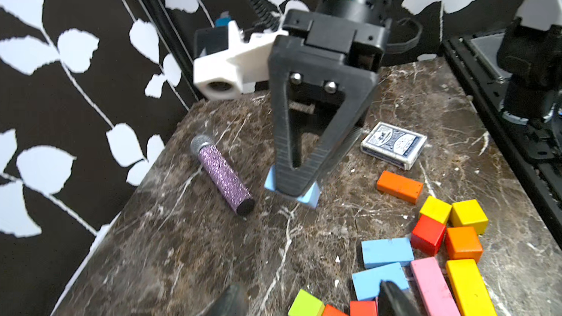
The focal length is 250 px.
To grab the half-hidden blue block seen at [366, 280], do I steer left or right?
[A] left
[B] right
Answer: B
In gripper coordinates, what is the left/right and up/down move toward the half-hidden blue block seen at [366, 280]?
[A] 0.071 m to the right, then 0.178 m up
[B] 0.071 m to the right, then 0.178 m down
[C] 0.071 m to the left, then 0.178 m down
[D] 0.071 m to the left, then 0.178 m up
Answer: B
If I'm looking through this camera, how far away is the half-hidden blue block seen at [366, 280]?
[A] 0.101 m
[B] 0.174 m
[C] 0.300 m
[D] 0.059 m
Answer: C
